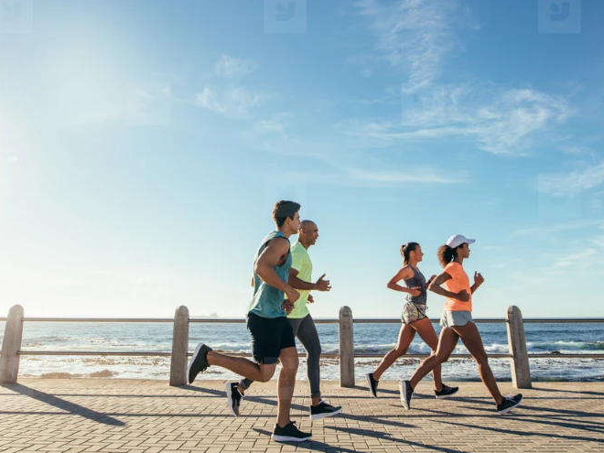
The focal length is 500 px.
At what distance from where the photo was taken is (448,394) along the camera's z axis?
6.56 metres

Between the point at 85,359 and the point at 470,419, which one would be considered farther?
the point at 85,359

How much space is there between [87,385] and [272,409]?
12.1 ft

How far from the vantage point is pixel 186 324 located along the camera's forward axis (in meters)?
8.31

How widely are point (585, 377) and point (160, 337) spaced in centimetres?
4825

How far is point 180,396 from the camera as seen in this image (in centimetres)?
698

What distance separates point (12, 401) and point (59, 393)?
0.71 meters

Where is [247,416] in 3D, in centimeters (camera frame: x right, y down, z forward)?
(-60, 209, 544)

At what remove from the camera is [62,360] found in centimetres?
2948

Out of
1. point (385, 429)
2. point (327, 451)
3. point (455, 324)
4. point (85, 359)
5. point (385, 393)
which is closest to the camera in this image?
point (327, 451)

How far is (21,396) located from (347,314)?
4.92 metres

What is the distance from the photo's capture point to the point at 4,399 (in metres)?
6.64

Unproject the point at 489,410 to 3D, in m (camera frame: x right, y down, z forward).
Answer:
(2.18, 2.15, 5.88)

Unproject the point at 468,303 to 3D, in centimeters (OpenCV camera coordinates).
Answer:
(192, 90, 583)

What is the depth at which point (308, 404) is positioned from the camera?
640 cm

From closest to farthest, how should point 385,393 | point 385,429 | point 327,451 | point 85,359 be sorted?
point 327,451
point 385,429
point 385,393
point 85,359

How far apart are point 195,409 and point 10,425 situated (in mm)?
1964

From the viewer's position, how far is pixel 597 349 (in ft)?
140

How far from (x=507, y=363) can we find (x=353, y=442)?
957 inches

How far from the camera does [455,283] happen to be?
5828mm

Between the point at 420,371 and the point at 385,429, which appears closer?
the point at 385,429

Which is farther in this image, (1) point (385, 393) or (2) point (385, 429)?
(1) point (385, 393)

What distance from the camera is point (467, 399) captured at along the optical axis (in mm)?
6631
